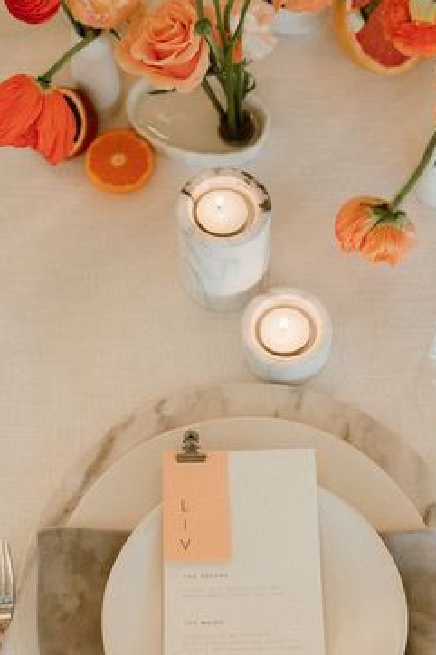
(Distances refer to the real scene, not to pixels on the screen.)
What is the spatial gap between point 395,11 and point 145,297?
40cm

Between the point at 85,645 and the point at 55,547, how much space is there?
0.09m

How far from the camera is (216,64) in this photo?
113 centimetres

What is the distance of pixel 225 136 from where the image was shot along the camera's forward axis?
1.24 m

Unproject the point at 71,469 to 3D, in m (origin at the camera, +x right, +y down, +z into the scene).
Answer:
(-0.15, 0.14, 1.12)

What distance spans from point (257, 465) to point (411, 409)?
0.61ft

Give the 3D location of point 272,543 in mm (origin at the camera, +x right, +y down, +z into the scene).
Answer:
(50, 198, 1040)

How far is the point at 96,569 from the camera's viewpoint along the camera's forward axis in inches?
41.1

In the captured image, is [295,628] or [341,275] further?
[341,275]

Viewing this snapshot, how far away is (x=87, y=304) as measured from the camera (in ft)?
3.95

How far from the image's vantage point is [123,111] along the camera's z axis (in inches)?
50.7

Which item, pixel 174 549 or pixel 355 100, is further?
pixel 355 100

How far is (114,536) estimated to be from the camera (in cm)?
106

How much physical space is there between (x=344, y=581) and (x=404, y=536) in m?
0.07

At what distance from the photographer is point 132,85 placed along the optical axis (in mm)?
1277

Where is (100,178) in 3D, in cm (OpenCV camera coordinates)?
(-13, -17, 123)

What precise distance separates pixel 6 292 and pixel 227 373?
0.26 m

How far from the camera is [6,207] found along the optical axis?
1.25 m

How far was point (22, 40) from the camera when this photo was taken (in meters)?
1.32

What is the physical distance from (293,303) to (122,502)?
26cm
